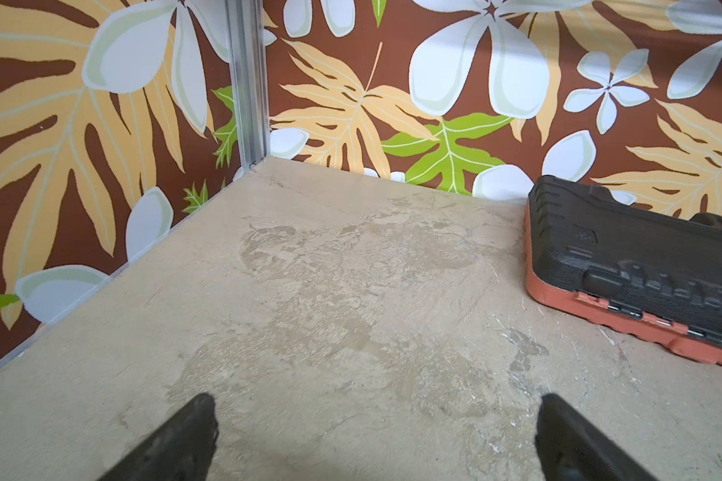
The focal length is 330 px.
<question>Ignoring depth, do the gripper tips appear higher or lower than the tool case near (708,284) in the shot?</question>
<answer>lower</answer>
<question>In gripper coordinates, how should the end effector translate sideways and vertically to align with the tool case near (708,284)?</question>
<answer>27.2 centimeters right, 6.8 centimeters down</answer>
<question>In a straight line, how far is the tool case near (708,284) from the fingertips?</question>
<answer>32.0 centimeters</answer>
